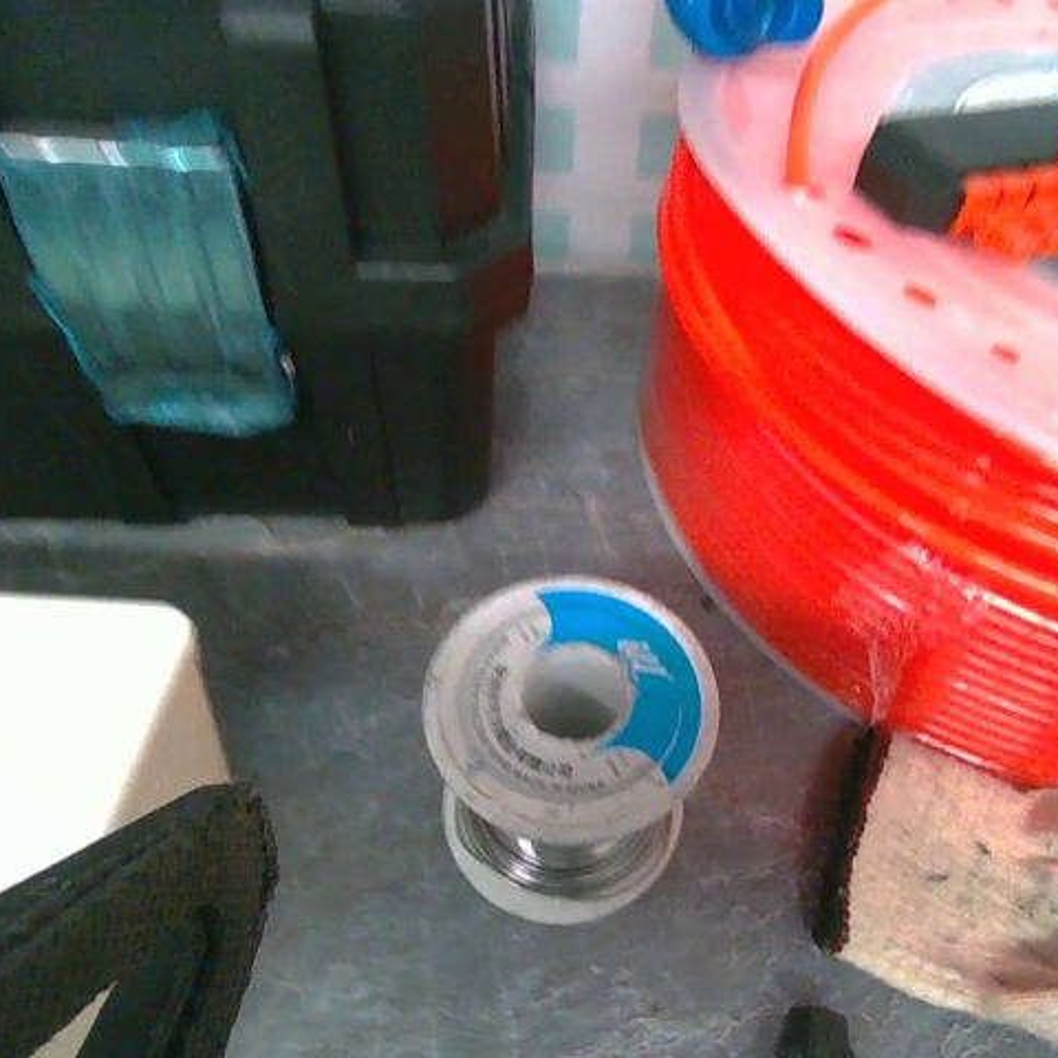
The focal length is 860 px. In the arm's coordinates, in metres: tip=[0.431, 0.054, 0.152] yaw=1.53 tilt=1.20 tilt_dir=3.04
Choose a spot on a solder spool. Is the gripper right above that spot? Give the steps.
Solder spool: at (569, 688)
Spot straight below the gripper: (581, 1054)
Offset right in the image ≈ -0.009 m
Offset up in the image ≈ 0.061 m
Image right, in the arm's axes = (cos(yaw), sin(yaw)) = (cos(1.53), sin(1.53)) = (0.041, 0.999)
Image up, in the arm's axes = (-sin(yaw), cos(yaw)) = (-0.999, 0.041)
Move = offset right × image right + offset up × image up = -0.009 × (0.041, 0.999) + 0.061 × (-0.999, 0.041) = (-0.061, -0.006) m
Goal = tip + move = (0.431, 0.054) + (-0.061, -0.006) = (0.370, 0.048) m
Distance to move = √((-0.061)² + (-0.006)²) = 0.061 m
Lined up (within 0.02 m)? 0.061 ≥ 0.02, so no
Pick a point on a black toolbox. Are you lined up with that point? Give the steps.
Black toolbox: at (378, 115)
Spot straight below the gripper: (581, 1054)
Offset right in the image ≈ -0.058 m
Offset up in the image ≈ 0.139 m
Image right, in the arm's axes = (cos(yaw), sin(yaw)) = (cos(1.53), sin(1.53)) = (0.041, 0.999)
Image up, in the arm's axes = (-sin(yaw), cos(yaw)) = (-0.999, 0.041)
Move = offset right × image right + offset up × image up = -0.058 × (0.041, 0.999) + 0.139 × (-0.999, 0.041) = (-0.141, -0.052) m
Goal = tip + move = (0.431, 0.054) + (-0.141, -0.052) = (0.290, 0.002) m
Distance to move = √((-0.141)² + (-0.052)²) = 0.150 m
Lined up (within 0.02 m)? 0.150 ≥ 0.02, so no
